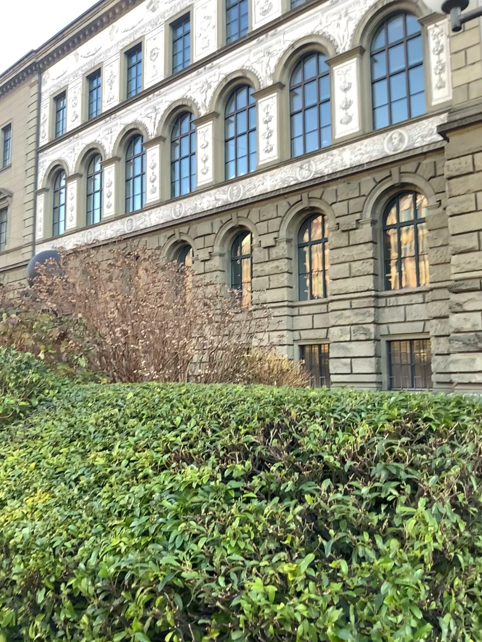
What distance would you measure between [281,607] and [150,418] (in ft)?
7.04

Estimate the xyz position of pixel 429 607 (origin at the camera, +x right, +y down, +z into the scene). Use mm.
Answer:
(671, 1039, 1890)

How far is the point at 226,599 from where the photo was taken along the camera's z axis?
2.07m

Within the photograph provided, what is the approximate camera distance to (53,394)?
4902 mm

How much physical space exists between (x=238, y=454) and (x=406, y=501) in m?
1.09

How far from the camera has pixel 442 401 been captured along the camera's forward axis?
311 centimetres

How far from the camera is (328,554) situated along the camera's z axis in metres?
2.08

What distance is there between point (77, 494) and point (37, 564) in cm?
46

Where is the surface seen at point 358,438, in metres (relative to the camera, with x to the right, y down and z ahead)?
(0.62, 0.65, 2.78)

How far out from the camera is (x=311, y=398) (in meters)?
3.70

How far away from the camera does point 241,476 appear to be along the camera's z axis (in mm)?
2834

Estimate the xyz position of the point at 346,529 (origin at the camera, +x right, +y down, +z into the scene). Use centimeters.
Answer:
(43, 88, 218)

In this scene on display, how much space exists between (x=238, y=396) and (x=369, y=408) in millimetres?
1103

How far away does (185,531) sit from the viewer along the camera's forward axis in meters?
2.50

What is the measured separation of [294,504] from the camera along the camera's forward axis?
2439 mm

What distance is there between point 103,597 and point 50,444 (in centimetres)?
163

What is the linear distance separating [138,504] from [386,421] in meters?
1.44

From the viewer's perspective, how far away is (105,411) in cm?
412
